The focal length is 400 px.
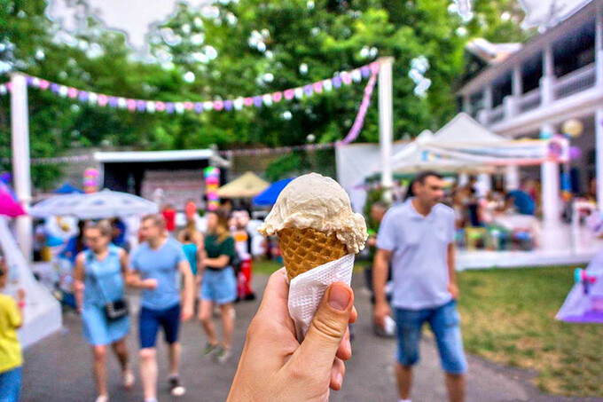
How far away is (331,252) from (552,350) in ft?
15.3

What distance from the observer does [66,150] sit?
54.4 feet

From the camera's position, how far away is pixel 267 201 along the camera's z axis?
7.74 m

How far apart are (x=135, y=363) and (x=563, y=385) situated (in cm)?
462

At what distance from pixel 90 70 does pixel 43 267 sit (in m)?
12.2

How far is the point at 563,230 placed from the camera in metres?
12.9

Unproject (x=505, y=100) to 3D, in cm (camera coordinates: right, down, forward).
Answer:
(921, -453, 1812)

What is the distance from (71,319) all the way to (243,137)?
40.5ft

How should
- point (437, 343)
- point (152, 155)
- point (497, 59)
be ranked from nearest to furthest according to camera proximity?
point (437, 343) → point (152, 155) → point (497, 59)

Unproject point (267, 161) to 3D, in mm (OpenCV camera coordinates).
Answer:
(-1388, -1586, 16281)

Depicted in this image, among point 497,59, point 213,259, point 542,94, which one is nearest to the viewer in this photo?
point 213,259

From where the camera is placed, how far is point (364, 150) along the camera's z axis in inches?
574

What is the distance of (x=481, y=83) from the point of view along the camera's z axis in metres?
20.0

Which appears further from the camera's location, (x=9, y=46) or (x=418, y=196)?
(x=9, y=46)

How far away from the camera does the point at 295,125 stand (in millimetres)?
14258

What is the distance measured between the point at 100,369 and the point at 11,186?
8977mm

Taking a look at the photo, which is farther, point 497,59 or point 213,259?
point 497,59

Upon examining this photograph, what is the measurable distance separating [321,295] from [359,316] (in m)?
5.40

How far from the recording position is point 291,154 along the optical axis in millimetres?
14523

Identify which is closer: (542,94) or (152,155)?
(152,155)

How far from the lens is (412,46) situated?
511 inches

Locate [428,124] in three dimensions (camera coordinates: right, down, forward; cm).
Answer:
(512, -307, 1611)

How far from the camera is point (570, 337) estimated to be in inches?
195
